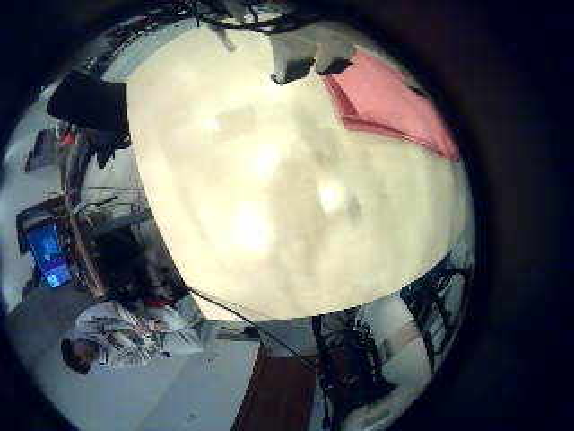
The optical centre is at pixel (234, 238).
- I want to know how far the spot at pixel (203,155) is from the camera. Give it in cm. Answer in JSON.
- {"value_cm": 18.0}
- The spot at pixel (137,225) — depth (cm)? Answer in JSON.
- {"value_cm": 142.7}
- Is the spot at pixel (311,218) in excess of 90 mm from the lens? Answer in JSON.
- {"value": true}
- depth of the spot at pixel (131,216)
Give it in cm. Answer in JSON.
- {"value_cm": 86.9}
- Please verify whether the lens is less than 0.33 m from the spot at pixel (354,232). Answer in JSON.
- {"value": true}
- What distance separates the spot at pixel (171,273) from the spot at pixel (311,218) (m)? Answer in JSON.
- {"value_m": 1.638}
